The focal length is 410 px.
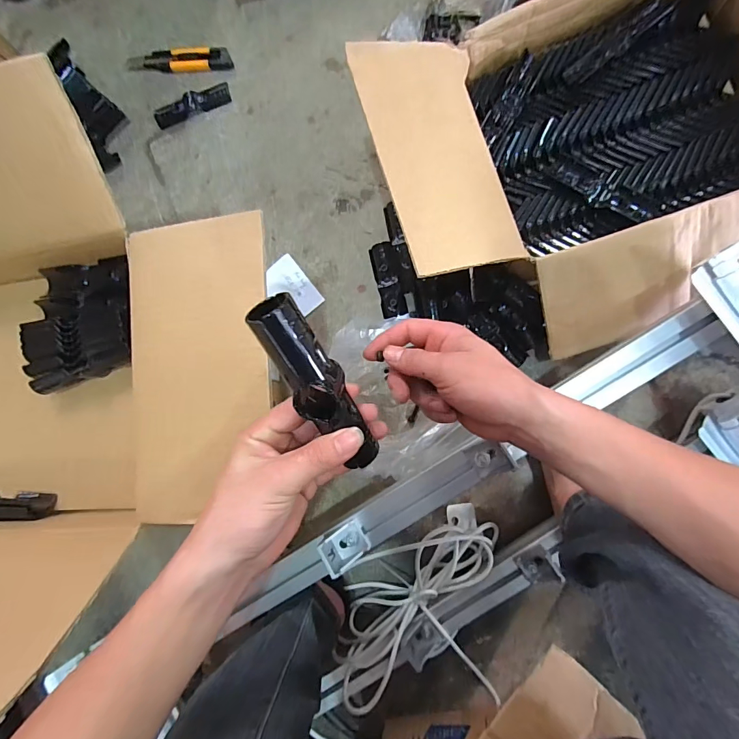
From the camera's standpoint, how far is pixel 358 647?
1.814 feet

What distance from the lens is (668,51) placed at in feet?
1.613

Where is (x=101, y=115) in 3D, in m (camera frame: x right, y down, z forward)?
(-0.446, -0.423, 0.685)

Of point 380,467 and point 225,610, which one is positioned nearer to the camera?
point 225,610

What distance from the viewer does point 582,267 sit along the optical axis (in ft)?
1.471

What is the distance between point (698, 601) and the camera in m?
0.237

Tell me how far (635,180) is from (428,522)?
51.0 cm

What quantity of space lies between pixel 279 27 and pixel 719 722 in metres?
0.905

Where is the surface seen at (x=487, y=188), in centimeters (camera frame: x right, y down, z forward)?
(12.8, -19.6, 44.6)

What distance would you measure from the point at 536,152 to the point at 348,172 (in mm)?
270

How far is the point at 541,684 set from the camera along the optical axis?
1.473 feet

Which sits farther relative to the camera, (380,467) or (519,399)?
(380,467)

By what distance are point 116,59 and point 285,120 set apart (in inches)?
13.43

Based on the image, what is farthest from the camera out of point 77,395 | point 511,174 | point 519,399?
point 511,174

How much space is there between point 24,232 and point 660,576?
2.125 ft

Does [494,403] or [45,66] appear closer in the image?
[494,403]

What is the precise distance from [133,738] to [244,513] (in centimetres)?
14.5

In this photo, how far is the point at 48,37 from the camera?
73.2 cm

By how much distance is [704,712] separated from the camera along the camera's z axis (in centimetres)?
19.9

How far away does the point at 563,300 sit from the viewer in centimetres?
46.6

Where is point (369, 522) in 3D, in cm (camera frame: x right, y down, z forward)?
(0.0, 17.1, 45.8)

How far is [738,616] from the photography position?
0.231 metres

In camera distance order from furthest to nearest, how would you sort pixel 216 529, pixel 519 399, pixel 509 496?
pixel 509 496 → pixel 519 399 → pixel 216 529
